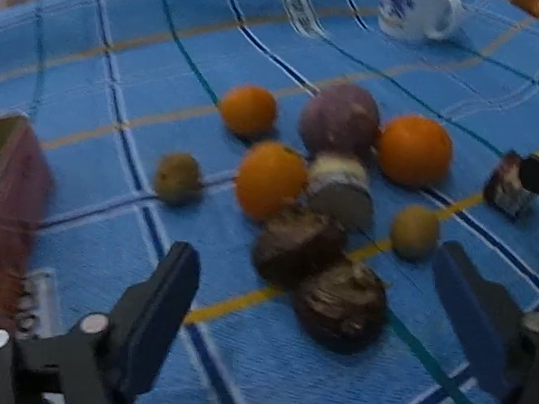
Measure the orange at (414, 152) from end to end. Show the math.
Real size ≈ 4.4 cm
Endpoints: (414, 115), (414, 188)
Size in pixels = 188 − 115 = 73 px
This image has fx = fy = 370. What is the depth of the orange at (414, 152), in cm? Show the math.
Depth = focal length × real size ÷ size in pixels = 370 × 4.4 ÷ 73 = 22.3 cm
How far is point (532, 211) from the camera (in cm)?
20.4
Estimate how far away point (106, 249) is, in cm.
16.2
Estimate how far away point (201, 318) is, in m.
0.140
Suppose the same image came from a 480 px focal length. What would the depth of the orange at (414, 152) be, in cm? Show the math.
Depth = focal length × real size ÷ size in pixels = 480 × 4.4 ÷ 73 = 28.9 cm
